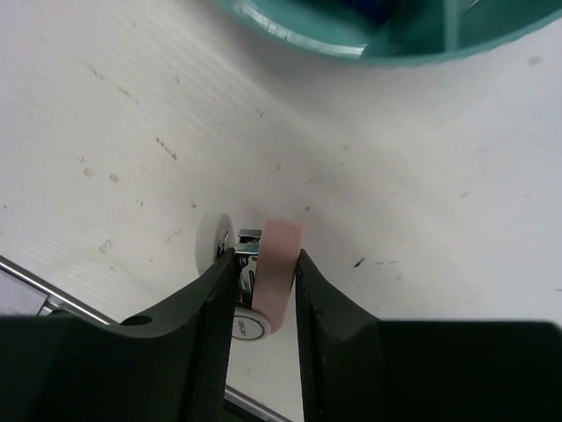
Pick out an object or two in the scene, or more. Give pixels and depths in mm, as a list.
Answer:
- pink-white block [281, 251]: 132 mm

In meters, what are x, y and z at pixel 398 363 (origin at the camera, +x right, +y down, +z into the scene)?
(0.010, 0.014, 0.031)

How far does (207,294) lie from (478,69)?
17.0 cm

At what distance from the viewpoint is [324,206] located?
0.210 m

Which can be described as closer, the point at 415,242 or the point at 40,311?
the point at 415,242

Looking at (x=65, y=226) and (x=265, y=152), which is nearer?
(x=265, y=152)

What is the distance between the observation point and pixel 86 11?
173 mm

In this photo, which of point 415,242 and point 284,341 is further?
point 284,341

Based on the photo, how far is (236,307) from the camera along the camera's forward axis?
0.150 meters

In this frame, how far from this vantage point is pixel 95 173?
0.692ft

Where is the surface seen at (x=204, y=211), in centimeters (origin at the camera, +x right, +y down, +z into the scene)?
(-4.8, 0.0, 21.7)

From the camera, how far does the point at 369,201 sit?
0.678 ft

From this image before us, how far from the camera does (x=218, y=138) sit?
0.645 ft

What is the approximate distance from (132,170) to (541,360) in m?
0.214

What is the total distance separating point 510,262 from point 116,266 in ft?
0.859

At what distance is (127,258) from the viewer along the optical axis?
0.778 ft

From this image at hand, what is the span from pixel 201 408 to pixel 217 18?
168 millimetres

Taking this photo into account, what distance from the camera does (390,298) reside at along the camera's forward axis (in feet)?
0.777
